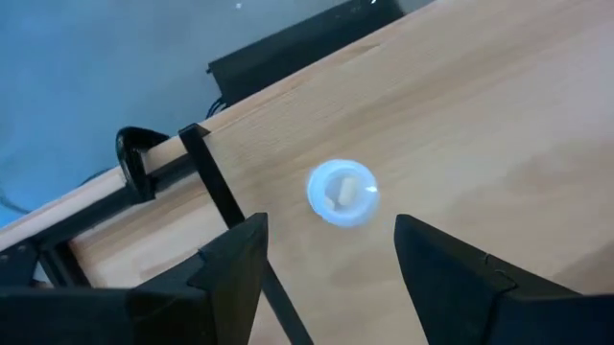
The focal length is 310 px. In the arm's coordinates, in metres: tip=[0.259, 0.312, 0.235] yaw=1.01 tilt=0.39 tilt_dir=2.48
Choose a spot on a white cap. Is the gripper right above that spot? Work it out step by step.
White cap: pixel (342, 185)
Spot straight below the gripper: (319, 210)
Offset right in the picture ≈ 0.015 m
Offset up in the picture ≈ 0.016 m
Picture right, in the arm's axes = (cos(yaw), sin(yaw)) = (cos(1.01), sin(1.01)) = (0.532, 0.847)
Picture up, in the arm's axes = (-sin(yaw), cos(yaw)) = (-0.847, 0.532)
Move = offset right × picture right + offset up × picture up = 0.015 × (0.532, 0.847) + 0.016 × (-0.847, 0.532) = (-0.006, 0.021) m
New position = tip + move = (0.259, 0.312) + (-0.006, 0.021) = (0.253, 0.333) m
Length of the move = √((-0.006)² + 0.021²) = 0.022 m
Lined up (within 0.02 m)? 0.022 ≥ 0.02, so no
